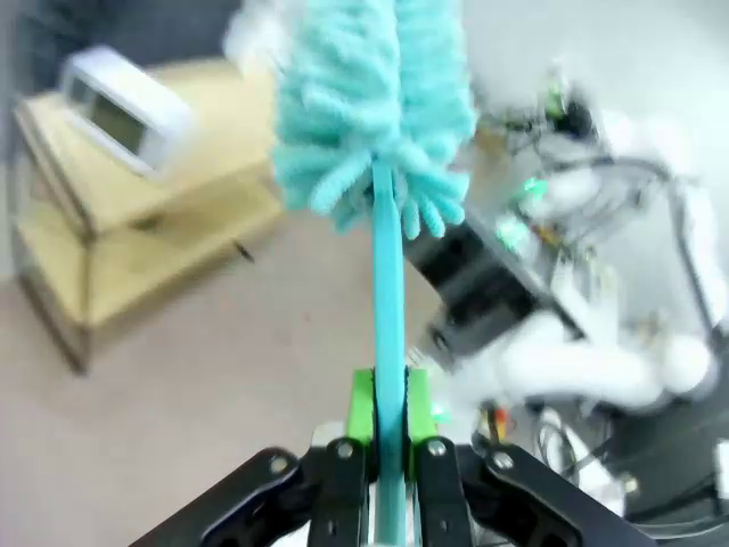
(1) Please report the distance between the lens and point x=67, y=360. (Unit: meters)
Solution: Roughly 0.499 meters.
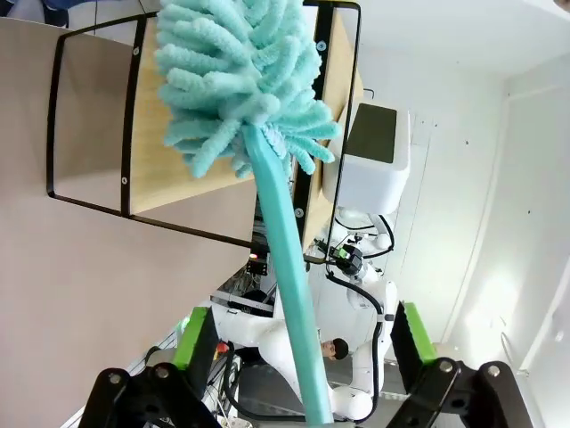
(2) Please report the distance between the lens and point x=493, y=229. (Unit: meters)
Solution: Roughly 3.012 meters.
